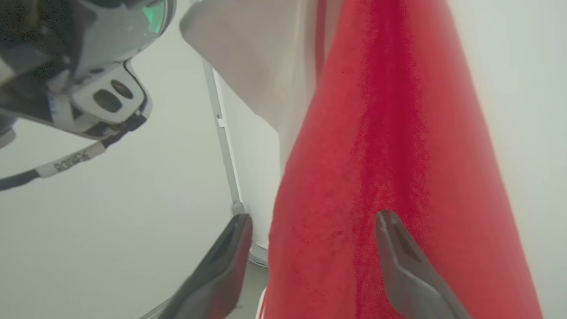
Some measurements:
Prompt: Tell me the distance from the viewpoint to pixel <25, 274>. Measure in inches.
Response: I'd say 23.6 inches.

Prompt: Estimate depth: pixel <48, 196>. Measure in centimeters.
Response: Roughly 62.5 centimeters.

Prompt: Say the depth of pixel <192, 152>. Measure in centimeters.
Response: The depth is 86.4 centimeters.

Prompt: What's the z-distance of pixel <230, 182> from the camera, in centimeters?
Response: Depth: 96.8 centimeters.

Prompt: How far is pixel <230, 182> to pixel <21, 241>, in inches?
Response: Just about 19.9 inches.

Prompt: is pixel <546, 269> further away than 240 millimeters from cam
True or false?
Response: True.

